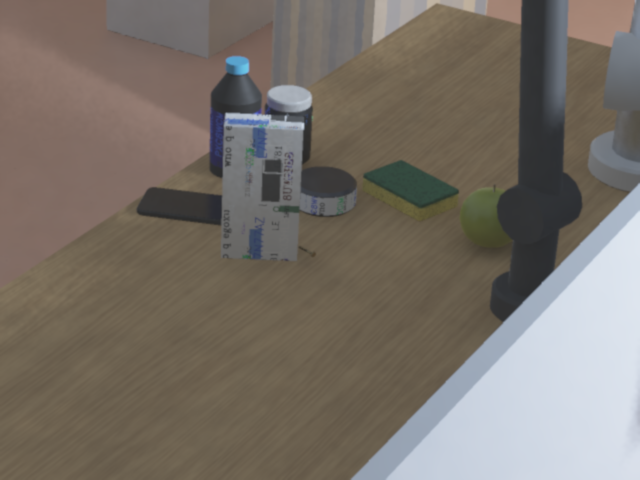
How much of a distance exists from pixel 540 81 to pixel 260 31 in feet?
8.432

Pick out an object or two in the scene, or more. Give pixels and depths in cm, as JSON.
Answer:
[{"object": "sponge", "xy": [410, 190], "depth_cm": 231.3}, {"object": "box", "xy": [261, 186], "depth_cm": 213.7}]

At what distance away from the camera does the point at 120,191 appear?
3.674 m

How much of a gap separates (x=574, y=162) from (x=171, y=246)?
61.1 cm

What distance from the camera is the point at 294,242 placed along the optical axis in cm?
217.4

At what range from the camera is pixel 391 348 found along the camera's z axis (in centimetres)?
202.3

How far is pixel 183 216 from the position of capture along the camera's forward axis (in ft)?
7.416

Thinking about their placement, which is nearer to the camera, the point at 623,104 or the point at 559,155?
the point at 559,155

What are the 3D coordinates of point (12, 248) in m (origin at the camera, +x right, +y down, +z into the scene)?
(-0.598, 0.017, 3.445)

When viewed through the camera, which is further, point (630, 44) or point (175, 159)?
point (175, 159)

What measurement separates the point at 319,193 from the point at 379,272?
0.160 m

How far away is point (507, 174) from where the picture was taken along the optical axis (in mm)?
2425

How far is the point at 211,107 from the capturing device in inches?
92.29

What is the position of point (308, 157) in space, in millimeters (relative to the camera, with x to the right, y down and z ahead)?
(-16, -113, 2418)

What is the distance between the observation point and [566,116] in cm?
260.1

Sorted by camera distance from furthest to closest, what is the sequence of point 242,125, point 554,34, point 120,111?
point 120,111 > point 242,125 > point 554,34

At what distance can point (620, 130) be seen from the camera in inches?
94.44

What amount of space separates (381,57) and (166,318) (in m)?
0.843
